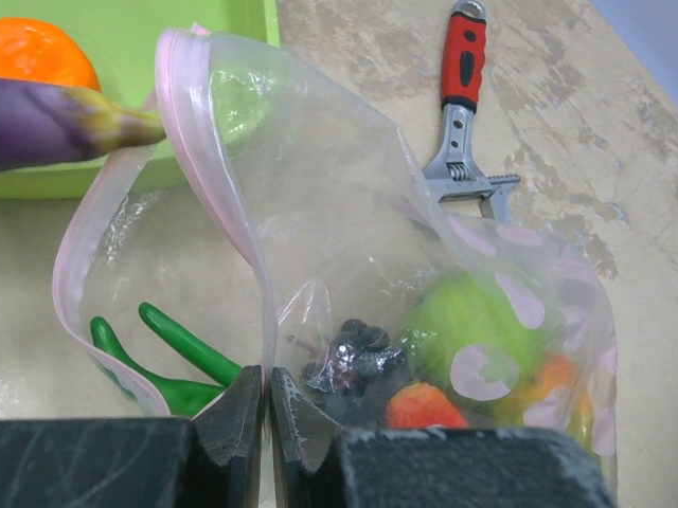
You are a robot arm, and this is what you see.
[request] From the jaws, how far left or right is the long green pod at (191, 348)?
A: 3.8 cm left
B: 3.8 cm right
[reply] A
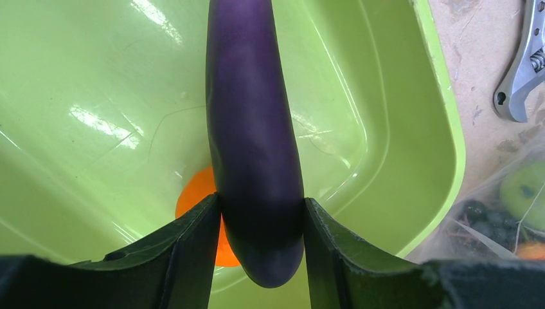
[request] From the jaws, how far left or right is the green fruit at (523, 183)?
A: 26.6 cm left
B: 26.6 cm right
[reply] B
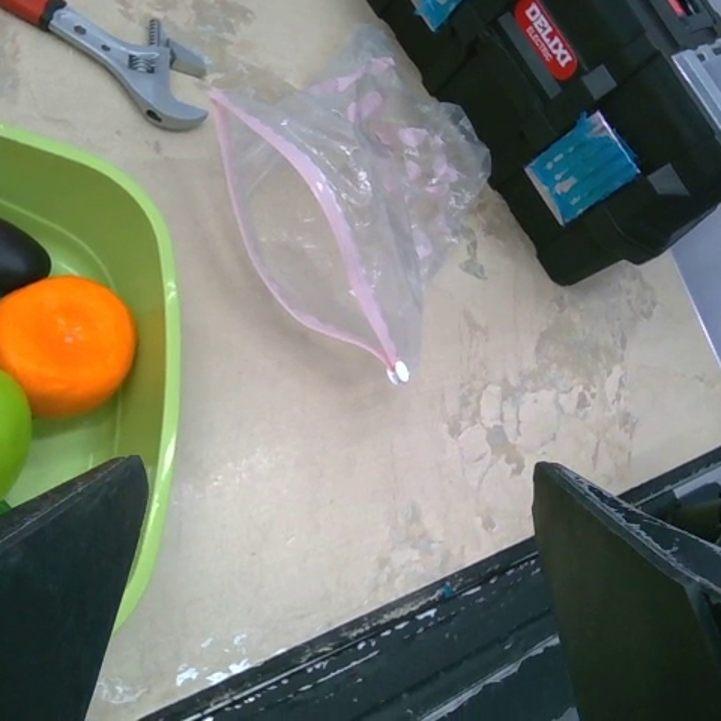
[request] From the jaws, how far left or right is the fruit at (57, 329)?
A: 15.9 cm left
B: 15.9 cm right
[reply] A
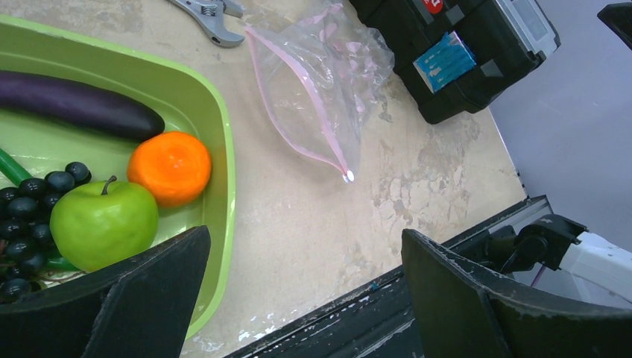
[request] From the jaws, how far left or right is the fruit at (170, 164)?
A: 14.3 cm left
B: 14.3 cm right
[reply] A
